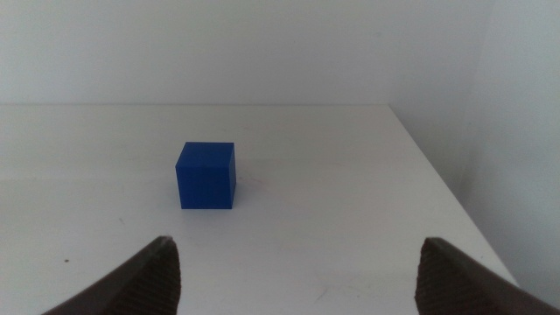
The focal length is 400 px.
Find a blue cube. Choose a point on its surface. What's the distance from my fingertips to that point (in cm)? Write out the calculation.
Where the fingertips would meet: pixel (302, 262), depth ≈ 11.9 cm
Blue cube: pixel (207, 175), depth ≈ 38.6 cm
Ahead = object depth - fingertip depth = 38.6 - 11.9 = 26.7 cm
Right of the fingertips ≈ -7.7 cm
Down from the fingertips ≈ -1.3 cm
Distance = √(ahead² + right² + down²) = √(26.7² + (-7.7)² + (-1.3)²) = 27.8 cm
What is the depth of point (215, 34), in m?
0.609
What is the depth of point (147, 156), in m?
0.500
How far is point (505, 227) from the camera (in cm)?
57.9
